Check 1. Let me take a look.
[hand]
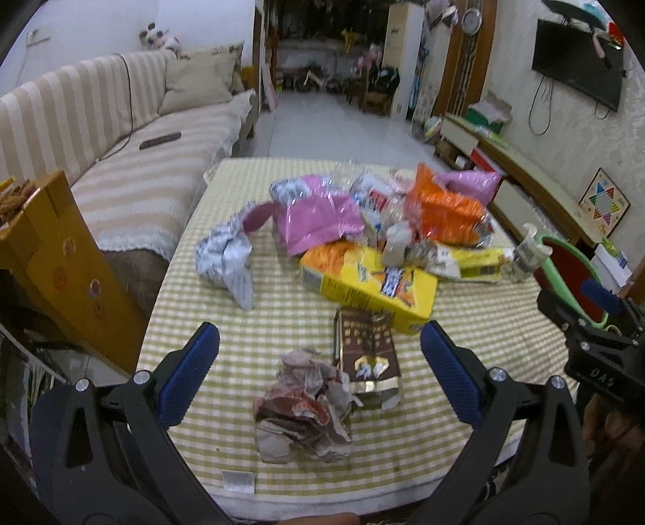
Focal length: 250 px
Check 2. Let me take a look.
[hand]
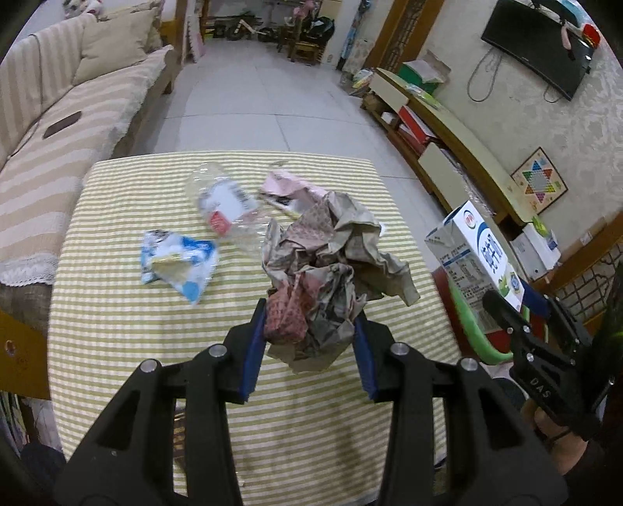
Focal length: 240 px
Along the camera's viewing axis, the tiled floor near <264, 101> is 143.4 cm out.
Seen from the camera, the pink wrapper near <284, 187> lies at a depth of 30.5 cm.
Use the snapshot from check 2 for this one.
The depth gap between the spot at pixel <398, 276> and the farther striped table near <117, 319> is 6.0 cm.
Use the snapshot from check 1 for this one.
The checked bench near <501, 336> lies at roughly 22.2 cm from the camera.
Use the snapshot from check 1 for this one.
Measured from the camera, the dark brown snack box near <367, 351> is 18.4 cm away.
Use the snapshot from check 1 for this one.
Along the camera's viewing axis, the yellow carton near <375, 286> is 22.0 cm out.
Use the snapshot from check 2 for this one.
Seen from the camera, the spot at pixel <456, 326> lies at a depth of 29.2 cm.
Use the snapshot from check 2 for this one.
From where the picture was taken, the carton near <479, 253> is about 15.1 cm away.
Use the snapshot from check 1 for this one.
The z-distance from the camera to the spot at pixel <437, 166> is 172.3 cm.
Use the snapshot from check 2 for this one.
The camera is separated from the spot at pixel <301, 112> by 144.8 cm.
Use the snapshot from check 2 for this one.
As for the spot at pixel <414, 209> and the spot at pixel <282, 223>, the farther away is the spot at pixel <414, 209>.
